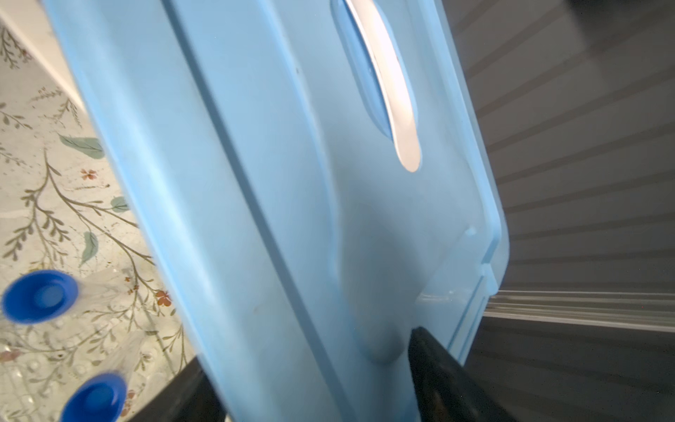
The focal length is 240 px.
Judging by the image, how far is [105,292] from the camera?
202mm

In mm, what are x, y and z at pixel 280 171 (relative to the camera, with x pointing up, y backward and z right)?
(10, -72, -14)

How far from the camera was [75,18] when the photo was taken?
50mm

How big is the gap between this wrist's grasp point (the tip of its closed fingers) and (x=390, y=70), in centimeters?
12.6

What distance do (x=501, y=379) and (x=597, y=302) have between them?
7.89 inches

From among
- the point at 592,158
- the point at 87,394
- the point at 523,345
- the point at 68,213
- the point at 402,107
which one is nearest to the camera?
the point at 402,107

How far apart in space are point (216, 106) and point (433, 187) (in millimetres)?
135

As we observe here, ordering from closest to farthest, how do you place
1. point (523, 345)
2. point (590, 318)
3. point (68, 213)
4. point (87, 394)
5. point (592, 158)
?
point (87, 394)
point (68, 213)
point (592, 158)
point (590, 318)
point (523, 345)

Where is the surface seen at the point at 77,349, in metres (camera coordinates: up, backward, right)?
(-0.107, -0.185, -0.194)

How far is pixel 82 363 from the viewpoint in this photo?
0.606 ft

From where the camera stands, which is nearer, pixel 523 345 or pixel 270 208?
pixel 270 208

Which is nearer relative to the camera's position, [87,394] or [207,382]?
[207,382]

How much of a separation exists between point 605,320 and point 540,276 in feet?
0.303

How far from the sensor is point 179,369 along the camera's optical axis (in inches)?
8.47

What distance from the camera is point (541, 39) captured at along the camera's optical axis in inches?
11.13

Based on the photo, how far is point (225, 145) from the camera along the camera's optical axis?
6.3cm

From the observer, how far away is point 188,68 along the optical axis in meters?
0.059

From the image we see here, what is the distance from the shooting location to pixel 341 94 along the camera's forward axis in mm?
102

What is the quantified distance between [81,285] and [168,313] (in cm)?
6.9

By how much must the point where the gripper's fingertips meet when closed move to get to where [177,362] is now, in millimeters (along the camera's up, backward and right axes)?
(-84, -121, -133)

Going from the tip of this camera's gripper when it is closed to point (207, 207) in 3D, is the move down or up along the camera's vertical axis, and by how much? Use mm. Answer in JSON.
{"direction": "up", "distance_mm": 50}

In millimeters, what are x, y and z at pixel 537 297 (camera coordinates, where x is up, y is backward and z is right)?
(-169, -462, 417)

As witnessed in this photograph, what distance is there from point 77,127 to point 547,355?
71.1 centimetres

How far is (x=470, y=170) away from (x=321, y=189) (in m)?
0.180

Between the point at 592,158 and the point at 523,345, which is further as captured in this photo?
the point at 523,345

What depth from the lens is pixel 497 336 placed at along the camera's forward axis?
1.590 ft

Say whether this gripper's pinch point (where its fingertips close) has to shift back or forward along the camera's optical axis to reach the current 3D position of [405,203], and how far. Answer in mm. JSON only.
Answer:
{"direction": "forward", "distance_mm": 32}
